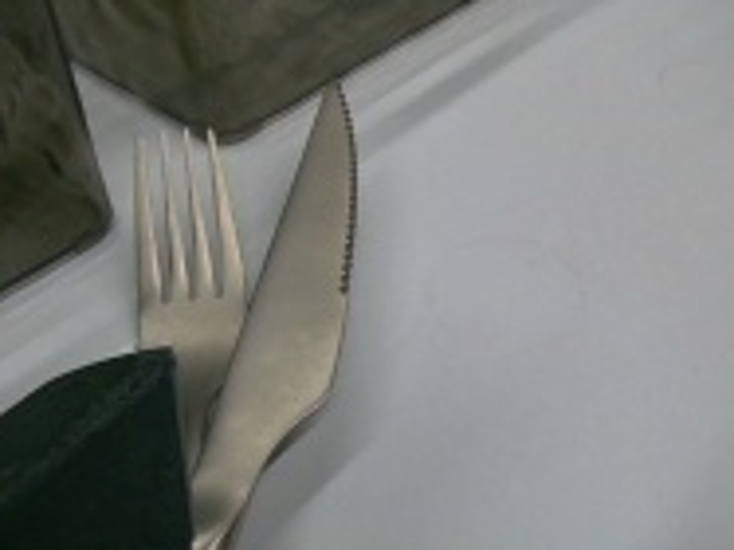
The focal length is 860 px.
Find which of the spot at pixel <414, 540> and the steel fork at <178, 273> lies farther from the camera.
The steel fork at <178, 273>.
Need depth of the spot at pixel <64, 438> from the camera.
7.1 cm.
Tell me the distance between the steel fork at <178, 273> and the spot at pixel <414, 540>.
8.9 cm.
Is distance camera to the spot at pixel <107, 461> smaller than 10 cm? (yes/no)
Yes.
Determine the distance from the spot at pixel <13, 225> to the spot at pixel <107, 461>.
14.4 cm.
